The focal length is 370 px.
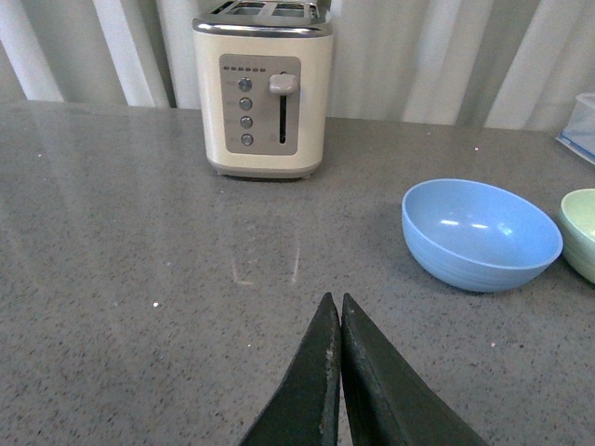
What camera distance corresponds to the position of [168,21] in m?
0.604

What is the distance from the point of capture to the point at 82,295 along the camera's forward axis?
308mm

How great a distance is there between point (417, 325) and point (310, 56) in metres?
0.280

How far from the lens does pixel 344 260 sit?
1.169 ft

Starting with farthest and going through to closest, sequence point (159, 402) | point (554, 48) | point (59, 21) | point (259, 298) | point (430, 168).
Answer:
point (59, 21) → point (554, 48) → point (430, 168) → point (259, 298) → point (159, 402)

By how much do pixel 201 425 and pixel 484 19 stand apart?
0.655 meters

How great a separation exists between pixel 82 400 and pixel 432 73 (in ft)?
2.103

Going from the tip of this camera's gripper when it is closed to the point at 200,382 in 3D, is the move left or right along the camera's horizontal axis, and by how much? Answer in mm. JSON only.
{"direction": "left", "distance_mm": 74}

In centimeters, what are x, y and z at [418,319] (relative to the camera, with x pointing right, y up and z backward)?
(9.9, -7.4, -30.0)

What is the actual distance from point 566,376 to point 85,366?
33.9 centimetres

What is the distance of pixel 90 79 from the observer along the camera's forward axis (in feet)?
2.274

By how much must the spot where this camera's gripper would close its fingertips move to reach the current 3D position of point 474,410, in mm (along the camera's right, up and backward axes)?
(107, -97, -138)

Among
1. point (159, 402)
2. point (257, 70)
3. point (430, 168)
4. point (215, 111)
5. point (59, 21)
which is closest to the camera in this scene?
point (159, 402)

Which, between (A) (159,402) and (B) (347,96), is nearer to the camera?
(A) (159,402)

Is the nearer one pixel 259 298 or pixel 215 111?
pixel 259 298

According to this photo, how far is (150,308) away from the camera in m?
0.298

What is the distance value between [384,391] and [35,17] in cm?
80.5

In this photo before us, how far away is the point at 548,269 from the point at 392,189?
7.54 inches

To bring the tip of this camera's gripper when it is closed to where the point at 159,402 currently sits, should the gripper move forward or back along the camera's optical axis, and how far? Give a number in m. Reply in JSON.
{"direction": "forward", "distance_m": 0.134}

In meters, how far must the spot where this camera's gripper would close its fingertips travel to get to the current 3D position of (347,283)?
0.233

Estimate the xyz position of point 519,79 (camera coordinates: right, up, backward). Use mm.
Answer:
(373, 251, -617)

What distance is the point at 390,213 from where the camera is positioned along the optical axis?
0.426 metres

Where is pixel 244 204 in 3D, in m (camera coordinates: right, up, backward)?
(-0.062, 0.027, -0.432)

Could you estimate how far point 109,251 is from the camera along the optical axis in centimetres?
35.6

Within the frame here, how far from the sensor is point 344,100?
659mm

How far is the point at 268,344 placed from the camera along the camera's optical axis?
0.901 ft

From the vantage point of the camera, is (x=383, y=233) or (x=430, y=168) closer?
(x=383, y=233)
